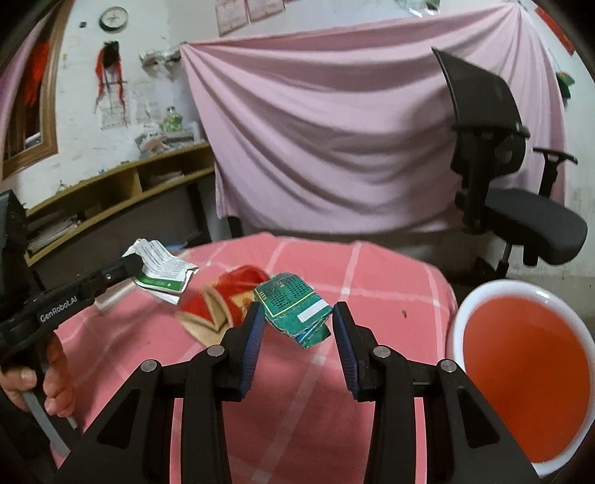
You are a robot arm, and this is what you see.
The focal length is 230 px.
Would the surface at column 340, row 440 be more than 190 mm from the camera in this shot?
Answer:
nope
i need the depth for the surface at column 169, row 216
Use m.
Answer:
1.220 m
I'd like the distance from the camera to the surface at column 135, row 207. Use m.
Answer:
0.714 m
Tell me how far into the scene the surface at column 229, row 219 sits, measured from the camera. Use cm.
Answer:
127.5 cm
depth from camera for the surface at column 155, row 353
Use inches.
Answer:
6.9 in
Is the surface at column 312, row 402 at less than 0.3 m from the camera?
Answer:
yep
